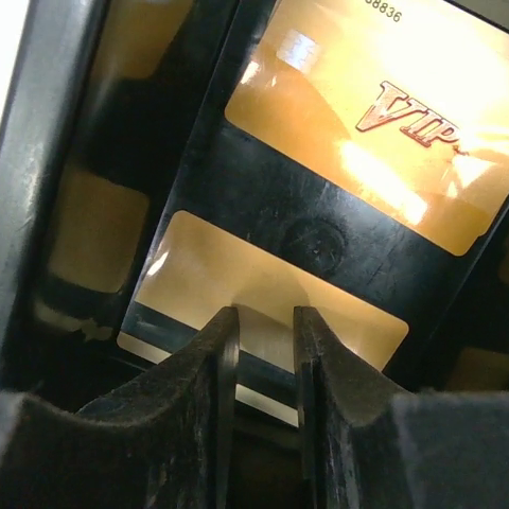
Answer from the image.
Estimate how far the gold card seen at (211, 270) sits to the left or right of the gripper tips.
left by 0.020 meters

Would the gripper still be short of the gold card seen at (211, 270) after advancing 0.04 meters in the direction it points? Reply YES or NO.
NO

